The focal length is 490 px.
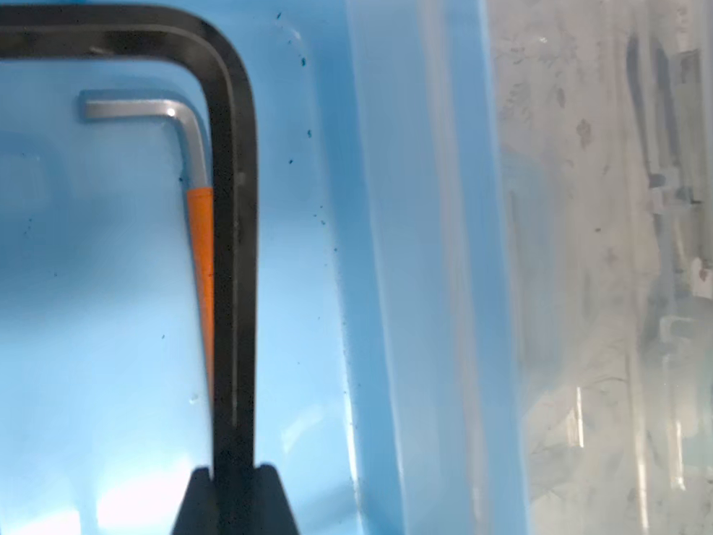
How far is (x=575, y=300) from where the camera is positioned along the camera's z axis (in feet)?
1.112

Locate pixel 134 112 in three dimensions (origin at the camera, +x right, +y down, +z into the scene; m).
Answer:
(-0.071, -0.047, 0.142)

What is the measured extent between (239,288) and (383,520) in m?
0.173

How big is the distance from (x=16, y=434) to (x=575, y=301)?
1.013ft

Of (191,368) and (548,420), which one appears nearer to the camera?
(191,368)

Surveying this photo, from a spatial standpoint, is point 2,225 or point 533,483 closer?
point 2,225

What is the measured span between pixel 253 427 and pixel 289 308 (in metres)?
0.105

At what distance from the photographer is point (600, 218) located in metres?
0.355

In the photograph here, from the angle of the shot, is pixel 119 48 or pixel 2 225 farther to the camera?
pixel 2 225

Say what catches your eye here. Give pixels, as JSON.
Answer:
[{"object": "orange-sleeved hex key", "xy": [202, 247]}]

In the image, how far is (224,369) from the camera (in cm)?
8.5

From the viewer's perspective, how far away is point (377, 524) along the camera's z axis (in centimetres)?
22.6

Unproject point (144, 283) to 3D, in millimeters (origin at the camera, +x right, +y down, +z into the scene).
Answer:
(-70, 5, 150)

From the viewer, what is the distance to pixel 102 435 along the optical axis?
145 millimetres

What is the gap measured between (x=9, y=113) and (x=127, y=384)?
0.285 feet

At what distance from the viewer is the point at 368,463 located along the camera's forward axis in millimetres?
221

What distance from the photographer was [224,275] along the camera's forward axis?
0.081 meters

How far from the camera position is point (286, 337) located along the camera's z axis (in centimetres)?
19.2
